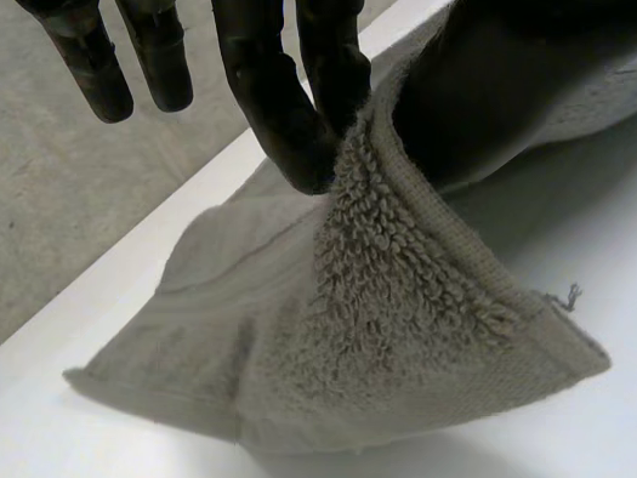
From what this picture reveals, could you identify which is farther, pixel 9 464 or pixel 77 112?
pixel 77 112

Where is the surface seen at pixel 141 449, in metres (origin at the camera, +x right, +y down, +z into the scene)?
(-0.106, 0.127, 0.282)

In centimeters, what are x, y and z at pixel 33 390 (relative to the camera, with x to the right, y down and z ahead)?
(-25.1, 13.3, 41.1)

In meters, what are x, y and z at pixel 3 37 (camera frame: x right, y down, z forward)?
(-0.366, -0.234, 0.546)

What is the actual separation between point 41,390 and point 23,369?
85 millimetres

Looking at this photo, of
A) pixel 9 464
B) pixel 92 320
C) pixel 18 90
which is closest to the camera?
pixel 9 464

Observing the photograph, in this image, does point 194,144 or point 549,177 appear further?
point 194,144

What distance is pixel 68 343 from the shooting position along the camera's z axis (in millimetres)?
454

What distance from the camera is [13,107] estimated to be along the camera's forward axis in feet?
1.833

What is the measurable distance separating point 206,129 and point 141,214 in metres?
0.161

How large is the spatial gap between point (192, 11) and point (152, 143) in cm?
20.2

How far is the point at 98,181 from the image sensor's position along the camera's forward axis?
627 millimetres

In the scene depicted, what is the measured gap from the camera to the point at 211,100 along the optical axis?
0.716 metres

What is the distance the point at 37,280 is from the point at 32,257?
0.030 metres

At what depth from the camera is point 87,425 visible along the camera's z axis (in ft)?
1.076

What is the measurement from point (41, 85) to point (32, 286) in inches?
9.80

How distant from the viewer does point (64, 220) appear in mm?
605

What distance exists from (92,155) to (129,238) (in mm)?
117

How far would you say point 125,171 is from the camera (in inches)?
25.51

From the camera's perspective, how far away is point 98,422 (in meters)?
0.324

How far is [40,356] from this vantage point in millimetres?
467

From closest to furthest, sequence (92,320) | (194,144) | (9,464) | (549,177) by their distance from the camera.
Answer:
(549,177) < (9,464) < (92,320) < (194,144)

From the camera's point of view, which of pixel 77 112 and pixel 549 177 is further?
pixel 77 112
